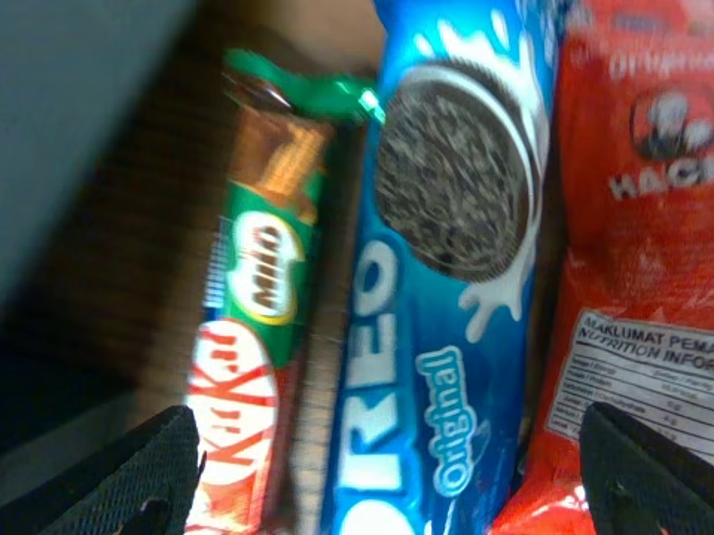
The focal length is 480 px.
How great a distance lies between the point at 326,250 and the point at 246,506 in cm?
7.1

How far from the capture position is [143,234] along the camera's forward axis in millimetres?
142

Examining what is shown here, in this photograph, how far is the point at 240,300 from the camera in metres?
0.120

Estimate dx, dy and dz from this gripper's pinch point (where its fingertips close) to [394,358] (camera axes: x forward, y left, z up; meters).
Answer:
(0.010, -0.004, 0.014)

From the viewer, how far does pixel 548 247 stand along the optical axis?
0.139 meters

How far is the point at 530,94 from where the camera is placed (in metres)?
0.104

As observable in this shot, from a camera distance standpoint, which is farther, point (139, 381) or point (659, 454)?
point (139, 381)

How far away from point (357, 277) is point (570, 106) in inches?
2.61

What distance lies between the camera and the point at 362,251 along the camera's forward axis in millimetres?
113

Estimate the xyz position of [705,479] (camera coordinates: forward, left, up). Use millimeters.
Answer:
(61, -47, -28)

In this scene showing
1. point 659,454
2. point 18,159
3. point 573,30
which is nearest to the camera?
point 659,454

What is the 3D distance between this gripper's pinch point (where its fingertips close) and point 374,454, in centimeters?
1.3

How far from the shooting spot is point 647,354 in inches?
4.00

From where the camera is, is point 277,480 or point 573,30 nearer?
point 573,30

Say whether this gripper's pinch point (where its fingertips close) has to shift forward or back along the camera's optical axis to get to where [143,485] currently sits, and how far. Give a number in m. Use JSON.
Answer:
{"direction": "back", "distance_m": 0.018}

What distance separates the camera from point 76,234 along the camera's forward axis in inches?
5.58

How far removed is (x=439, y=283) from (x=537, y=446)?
0.156ft

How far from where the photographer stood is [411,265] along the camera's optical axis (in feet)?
0.343

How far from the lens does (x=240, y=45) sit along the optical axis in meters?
0.141

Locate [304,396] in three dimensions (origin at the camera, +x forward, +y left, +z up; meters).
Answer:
(0.143, 0.015, -0.038)

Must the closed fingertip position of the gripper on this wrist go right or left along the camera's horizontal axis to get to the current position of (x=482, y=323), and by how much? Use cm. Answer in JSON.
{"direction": "right", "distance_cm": 2.2}

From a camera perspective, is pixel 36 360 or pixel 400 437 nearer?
pixel 400 437

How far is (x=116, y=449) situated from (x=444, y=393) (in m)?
0.062

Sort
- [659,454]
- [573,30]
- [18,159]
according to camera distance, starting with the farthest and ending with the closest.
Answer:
1. [573,30]
2. [18,159]
3. [659,454]

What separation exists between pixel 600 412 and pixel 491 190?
0.161 ft

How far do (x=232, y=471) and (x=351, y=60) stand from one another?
118 mm

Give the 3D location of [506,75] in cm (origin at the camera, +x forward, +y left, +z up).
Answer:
(10.1, -3.2, 4.1)
